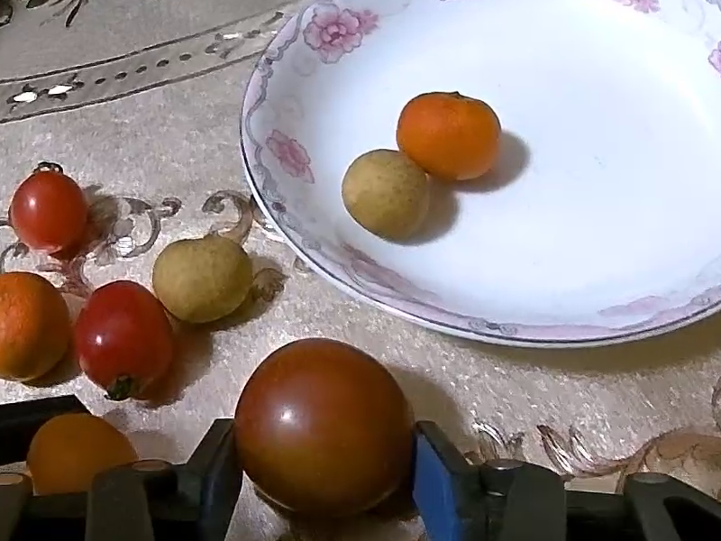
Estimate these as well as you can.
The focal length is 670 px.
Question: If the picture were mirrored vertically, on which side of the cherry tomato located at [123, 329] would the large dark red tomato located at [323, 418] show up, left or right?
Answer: right

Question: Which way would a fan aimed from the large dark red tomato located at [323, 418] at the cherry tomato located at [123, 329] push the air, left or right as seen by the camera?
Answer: left

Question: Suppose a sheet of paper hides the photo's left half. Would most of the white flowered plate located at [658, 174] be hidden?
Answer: no

